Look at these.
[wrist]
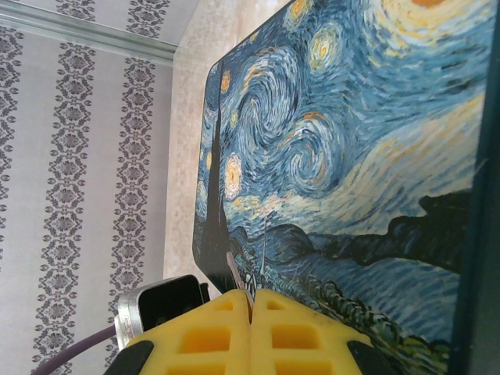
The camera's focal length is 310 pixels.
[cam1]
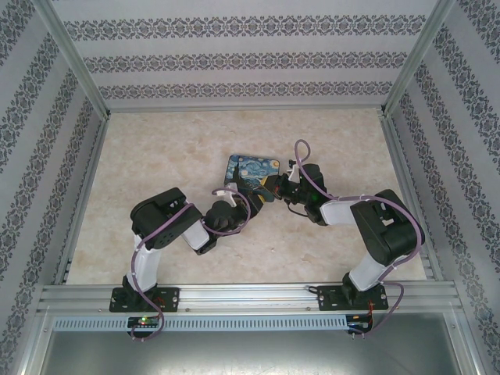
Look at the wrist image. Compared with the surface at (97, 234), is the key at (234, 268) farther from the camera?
No.
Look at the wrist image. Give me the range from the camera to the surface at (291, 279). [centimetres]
About 10.5 centimeters.
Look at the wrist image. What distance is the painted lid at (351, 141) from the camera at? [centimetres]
About 8.3 centimeters.
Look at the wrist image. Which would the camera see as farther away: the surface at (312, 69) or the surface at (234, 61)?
The surface at (234, 61).
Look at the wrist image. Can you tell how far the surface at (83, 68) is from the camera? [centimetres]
About 68.1 centimeters.
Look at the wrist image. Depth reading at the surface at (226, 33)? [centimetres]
About 39.6 centimeters.
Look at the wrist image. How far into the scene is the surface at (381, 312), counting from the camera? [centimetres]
About 7.2 centimeters.
